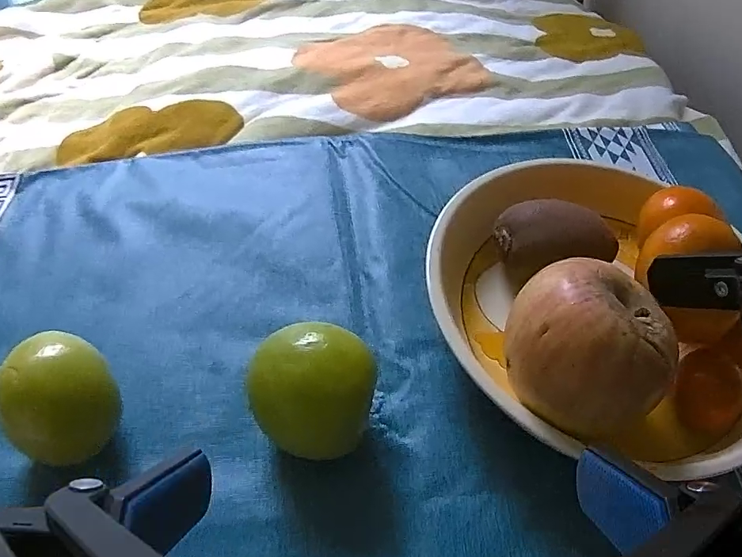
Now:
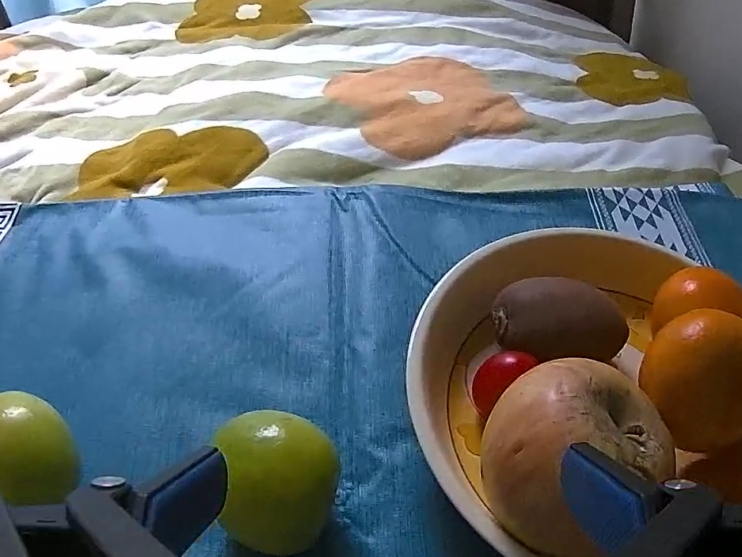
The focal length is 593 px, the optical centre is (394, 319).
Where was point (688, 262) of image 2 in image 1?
[664, 185]
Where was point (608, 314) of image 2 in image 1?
[600, 227]
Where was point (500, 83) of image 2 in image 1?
[463, 46]
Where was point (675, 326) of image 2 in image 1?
[663, 230]
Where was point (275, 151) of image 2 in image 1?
[250, 120]
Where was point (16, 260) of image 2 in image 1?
[24, 223]
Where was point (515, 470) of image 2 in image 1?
[542, 351]
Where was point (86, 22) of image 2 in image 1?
[49, 10]
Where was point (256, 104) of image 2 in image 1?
[227, 77]
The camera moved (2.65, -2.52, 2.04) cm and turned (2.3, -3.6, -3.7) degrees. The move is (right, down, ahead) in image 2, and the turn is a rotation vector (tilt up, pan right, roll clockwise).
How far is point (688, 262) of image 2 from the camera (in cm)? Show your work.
Match in image 1: (664, 185)
Lens distortion: too large to triangulate
Depth ≈ 29.8 cm
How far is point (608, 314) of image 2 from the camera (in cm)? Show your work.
Match in image 1: (600, 227)
Lens distortion: too large to triangulate
Depth ≈ 26.4 cm
